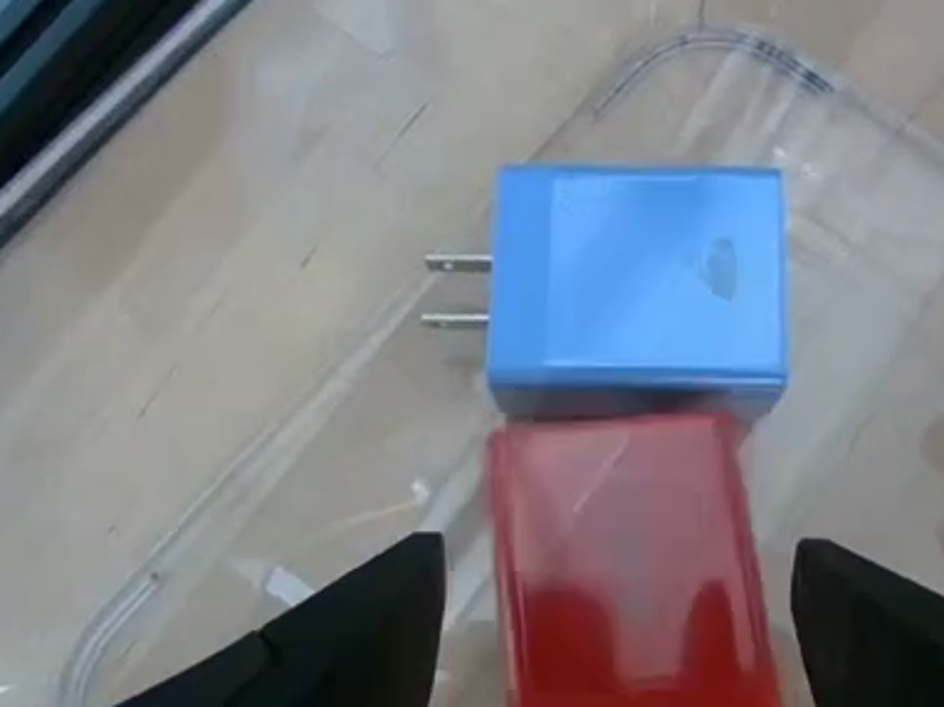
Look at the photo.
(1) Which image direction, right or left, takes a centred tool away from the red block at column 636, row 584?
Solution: Left
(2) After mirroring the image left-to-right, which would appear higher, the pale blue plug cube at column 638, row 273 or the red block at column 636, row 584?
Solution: The pale blue plug cube
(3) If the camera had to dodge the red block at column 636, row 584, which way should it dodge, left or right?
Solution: Left
